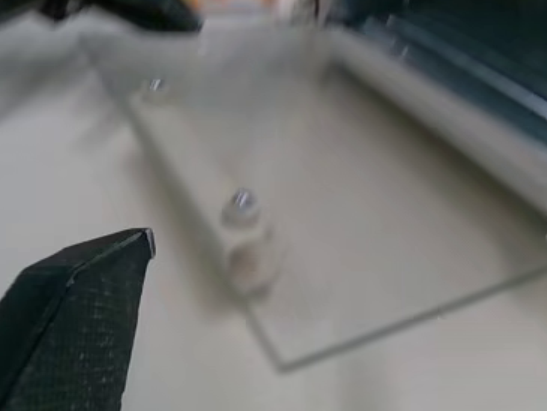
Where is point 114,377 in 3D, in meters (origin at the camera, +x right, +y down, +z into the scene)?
(-0.022, 0.024, 0.087)

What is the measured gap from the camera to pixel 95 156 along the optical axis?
1.054ft

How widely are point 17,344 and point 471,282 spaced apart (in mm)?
202

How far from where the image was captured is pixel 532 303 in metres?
0.225

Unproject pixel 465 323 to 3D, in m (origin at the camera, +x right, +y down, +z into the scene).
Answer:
(0.073, 0.045, 0.220)

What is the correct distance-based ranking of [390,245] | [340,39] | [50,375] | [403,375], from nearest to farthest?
[50,375] → [403,375] → [390,245] → [340,39]

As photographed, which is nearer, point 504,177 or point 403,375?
point 403,375

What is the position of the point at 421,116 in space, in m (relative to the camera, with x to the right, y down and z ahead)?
(0.076, -0.046, 0.297)

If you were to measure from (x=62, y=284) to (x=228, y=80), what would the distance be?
0.324 m

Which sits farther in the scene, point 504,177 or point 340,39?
point 340,39

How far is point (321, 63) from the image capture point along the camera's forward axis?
1.343 feet

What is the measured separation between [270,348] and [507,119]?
6.38 inches

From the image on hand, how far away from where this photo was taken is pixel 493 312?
0.223m

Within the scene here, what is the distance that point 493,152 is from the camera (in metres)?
0.259

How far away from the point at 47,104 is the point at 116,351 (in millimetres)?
308

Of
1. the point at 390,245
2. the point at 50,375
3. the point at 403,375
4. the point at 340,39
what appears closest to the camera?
the point at 50,375

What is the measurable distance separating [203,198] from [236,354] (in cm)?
6.3

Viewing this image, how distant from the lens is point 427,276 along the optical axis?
240 millimetres

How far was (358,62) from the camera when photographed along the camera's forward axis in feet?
1.095

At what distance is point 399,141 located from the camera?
32.2cm

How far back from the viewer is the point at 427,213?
0.272m

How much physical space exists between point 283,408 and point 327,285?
0.058 meters

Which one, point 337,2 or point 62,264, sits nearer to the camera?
point 62,264
